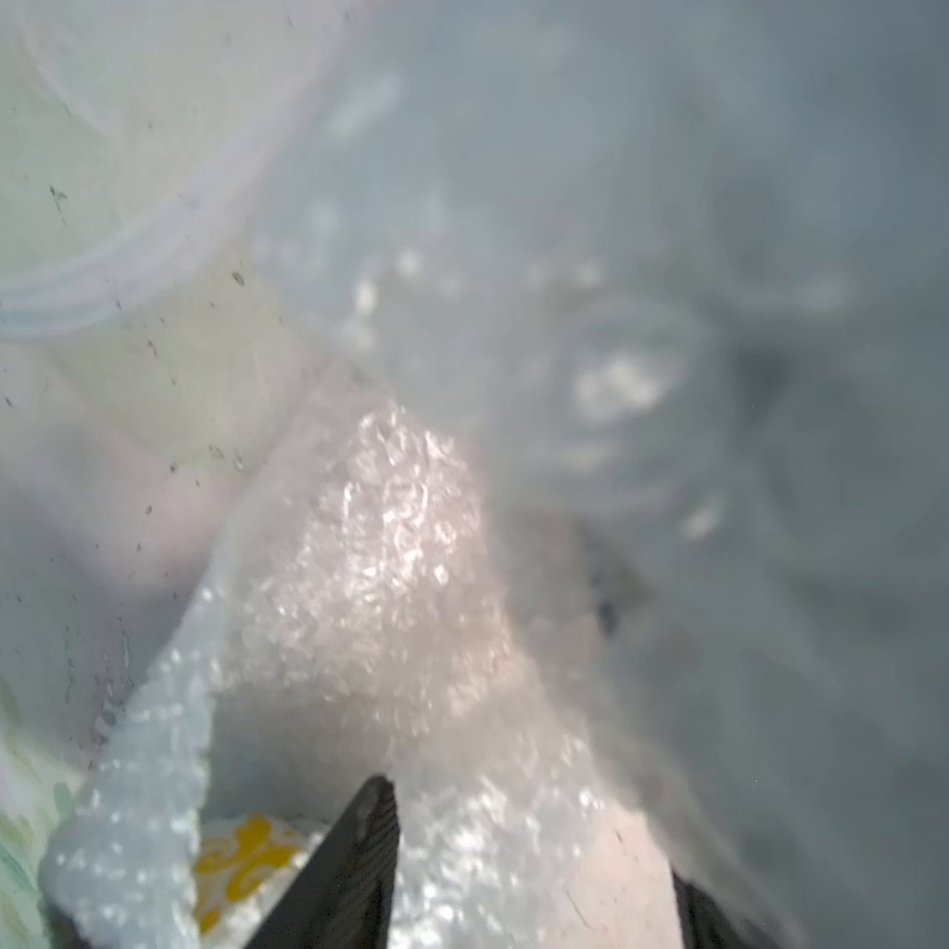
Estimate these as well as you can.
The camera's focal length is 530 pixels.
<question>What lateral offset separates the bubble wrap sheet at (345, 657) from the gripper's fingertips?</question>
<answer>4.7 cm left.</answer>
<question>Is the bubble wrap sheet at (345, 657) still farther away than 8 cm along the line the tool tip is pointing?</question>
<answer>Nope.</answer>
